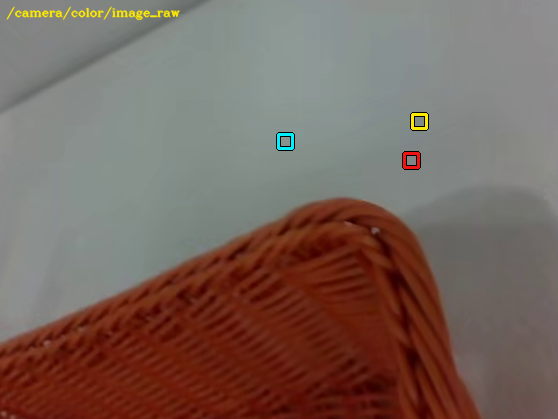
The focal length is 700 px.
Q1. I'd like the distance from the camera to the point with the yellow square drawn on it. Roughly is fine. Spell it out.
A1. Thirty-six centimetres.

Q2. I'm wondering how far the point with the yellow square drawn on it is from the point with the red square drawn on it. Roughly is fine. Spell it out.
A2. Two centimetres.

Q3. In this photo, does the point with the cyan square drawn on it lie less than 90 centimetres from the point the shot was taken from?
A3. Yes.

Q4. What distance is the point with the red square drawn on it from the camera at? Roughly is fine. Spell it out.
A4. Thirty-six centimetres.

